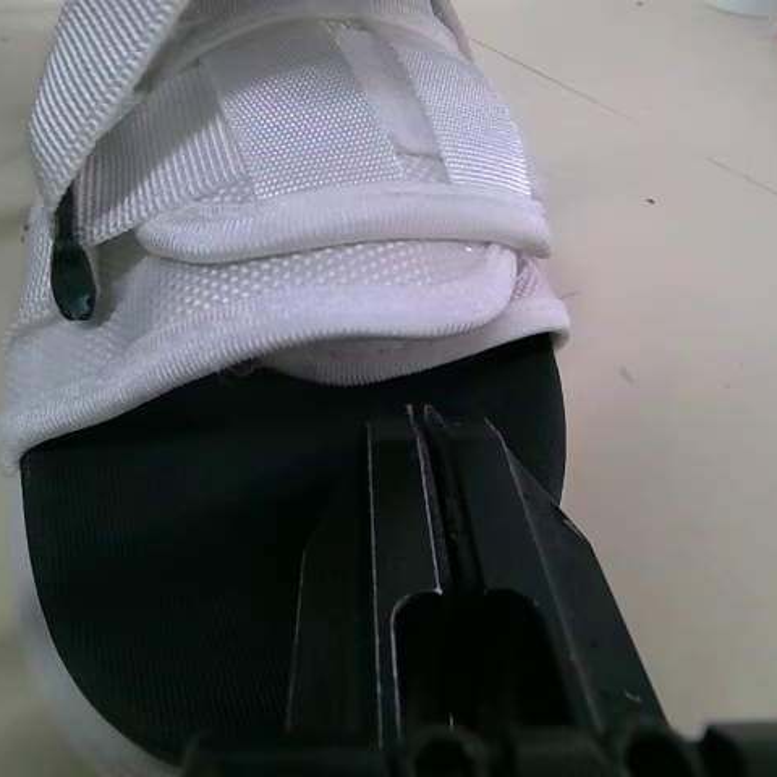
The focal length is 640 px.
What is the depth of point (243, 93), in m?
0.108
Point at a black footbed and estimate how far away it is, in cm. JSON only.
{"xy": [240, 534], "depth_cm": 9.6}
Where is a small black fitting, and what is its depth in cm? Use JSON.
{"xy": [72, 274], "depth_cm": 10.2}
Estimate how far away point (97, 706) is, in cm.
8.4
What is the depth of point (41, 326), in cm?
11.0
